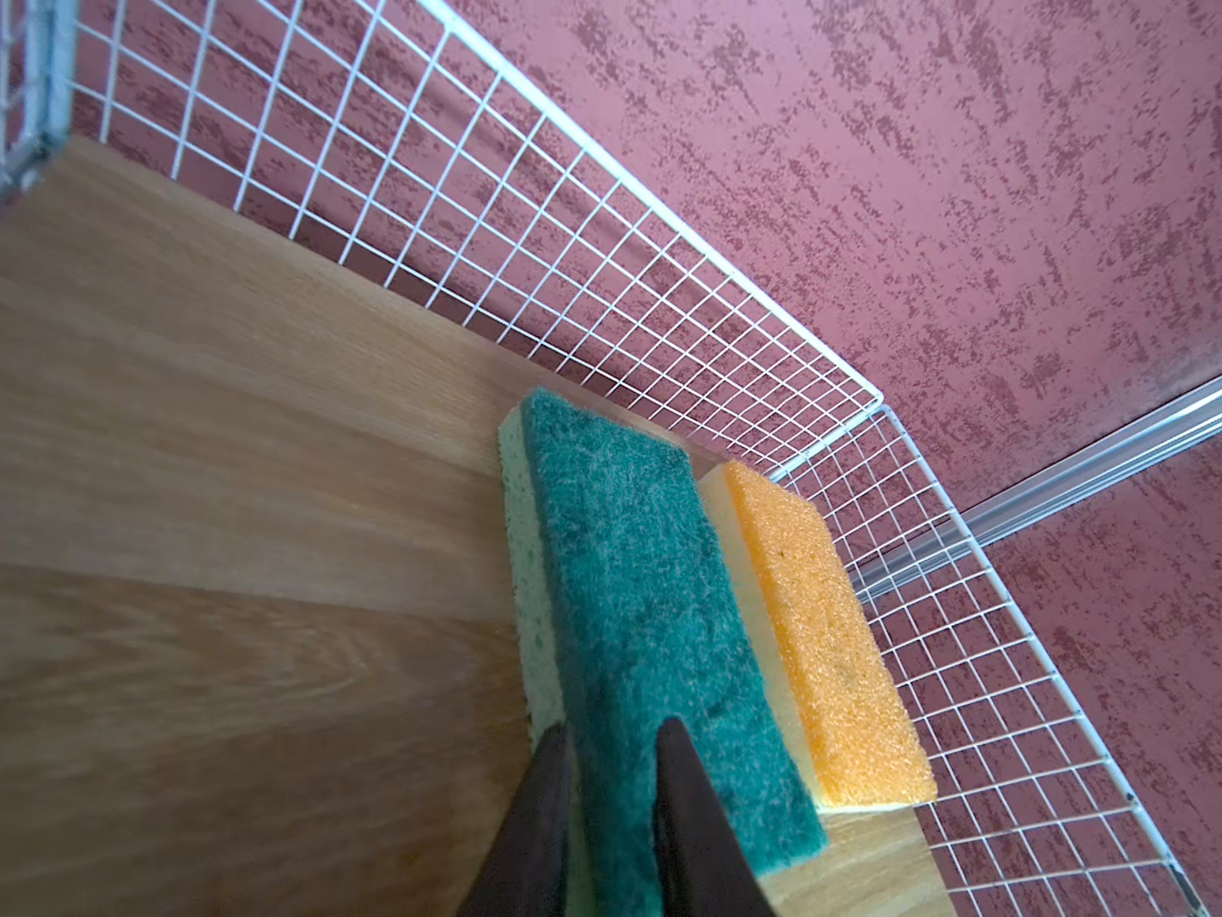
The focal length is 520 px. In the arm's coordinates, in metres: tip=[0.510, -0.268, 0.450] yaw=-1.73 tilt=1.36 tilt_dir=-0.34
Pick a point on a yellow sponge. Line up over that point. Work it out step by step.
Yellow sponge: at (836, 704)
Spot straight below the gripper: (598, 759)
Gap right in the picture ≈ 0.098 m
Gap up in the picture ≈ 0.036 m
Picture right, in the arm's axes = (cos(yaw), sin(yaw)) = (cos(-1.73), sin(-1.73)) = (-0.159, -0.987)
Picture up, in the arm's axes = (-sin(yaw), cos(yaw)) = (0.987, -0.159)
Move = gap right × picture right + gap up × picture up = 0.098 × (-0.159, -0.987) + 0.036 × (0.987, -0.159) = (0.020, -0.102) m
Target = tip + move = (0.510, -0.268) + (0.020, -0.102) = (0.530, -0.370) m
Distance to move = √(0.020² + (-0.102)²) = 0.104 m
Lined up before the move (within 0.02 m)? 0.104 ≥ 0.02, so no
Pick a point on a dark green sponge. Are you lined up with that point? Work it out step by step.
Dark green sponge: at (653, 654)
Spot straight below the gripper: (598, 759)
Gap right in the picture ≈ 0.015 m
Gap up in the picture ≈ 0.024 m
Picture right, in the arm's axes = (cos(yaw), sin(yaw)) = (cos(-1.73), sin(-1.73)) = (-0.159, -0.987)
Picture up, in the arm's axes = (-sin(yaw), cos(yaw)) = (0.987, -0.159)
Move = gap right × picture right + gap up × picture up = 0.015 × (-0.159, -0.987) + 0.024 × (0.987, -0.159) = (0.021, -0.019) m
Target = tip + move = (0.510, -0.268) + (0.021, -0.019) = (0.531, -0.287) m
Distance to move = √(0.021² + (-0.019)²) = 0.028 m
Lined up (within 0.02 m)? 0.028 ≥ 0.02, so no
